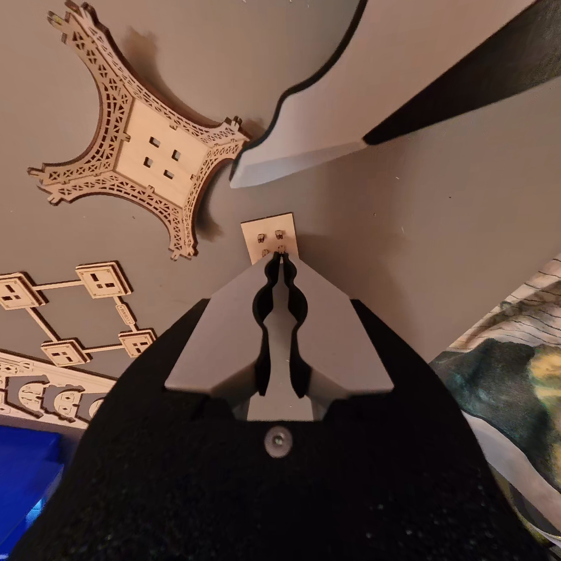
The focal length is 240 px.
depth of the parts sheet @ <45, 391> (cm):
21.1
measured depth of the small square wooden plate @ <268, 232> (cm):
14.8
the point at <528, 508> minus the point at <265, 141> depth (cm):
18.1
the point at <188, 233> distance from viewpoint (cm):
12.9
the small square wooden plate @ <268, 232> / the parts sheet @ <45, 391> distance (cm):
24.9
